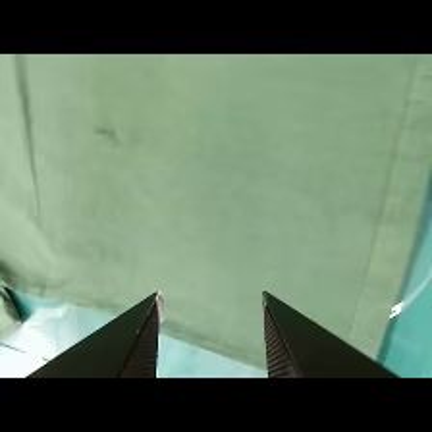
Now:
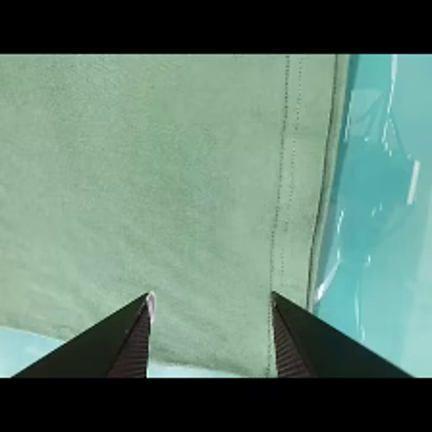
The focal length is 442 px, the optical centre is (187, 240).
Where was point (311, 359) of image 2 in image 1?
on the gripper
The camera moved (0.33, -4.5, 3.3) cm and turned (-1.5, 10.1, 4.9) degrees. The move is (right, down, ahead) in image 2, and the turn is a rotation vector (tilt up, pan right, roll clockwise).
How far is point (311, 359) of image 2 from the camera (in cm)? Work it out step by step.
Same point in image 1: it moves with the camera, so can't triangulate
Depth ≈ 12.4 cm
